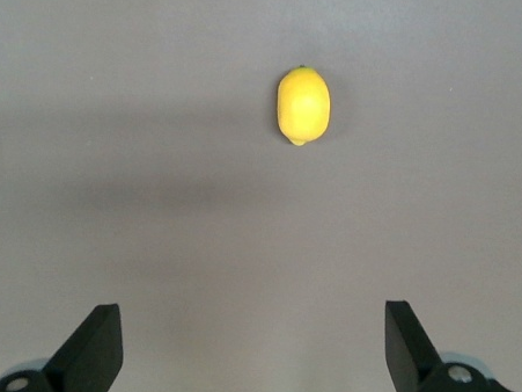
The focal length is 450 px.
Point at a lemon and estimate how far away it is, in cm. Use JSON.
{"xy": [303, 107], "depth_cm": 50.1}
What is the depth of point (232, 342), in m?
0.622
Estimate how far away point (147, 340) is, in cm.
61.7
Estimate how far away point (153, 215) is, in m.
0.577
